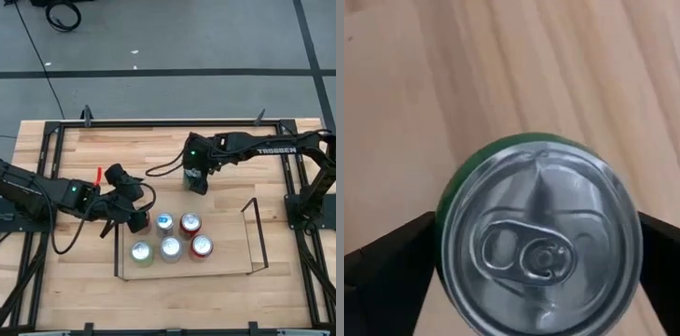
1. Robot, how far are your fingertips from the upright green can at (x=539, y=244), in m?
0.028 meters
